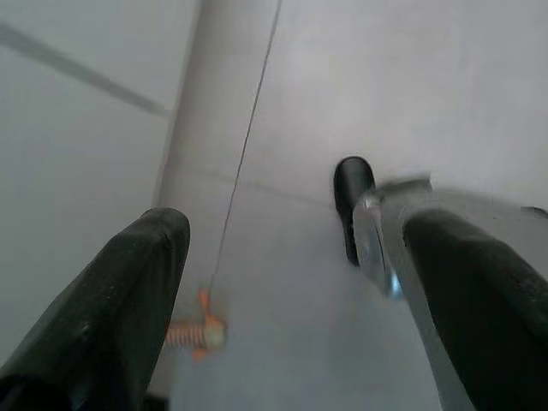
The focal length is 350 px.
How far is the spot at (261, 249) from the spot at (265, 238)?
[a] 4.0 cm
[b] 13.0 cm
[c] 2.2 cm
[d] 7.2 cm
[c] 2.2 cm
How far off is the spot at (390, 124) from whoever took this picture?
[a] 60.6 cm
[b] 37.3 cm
[a] 60.6 cm
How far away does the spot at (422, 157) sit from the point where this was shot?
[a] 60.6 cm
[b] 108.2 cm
[a] 60.6 cm
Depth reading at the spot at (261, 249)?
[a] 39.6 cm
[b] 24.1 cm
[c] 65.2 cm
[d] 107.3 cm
[c] 65.2 cm
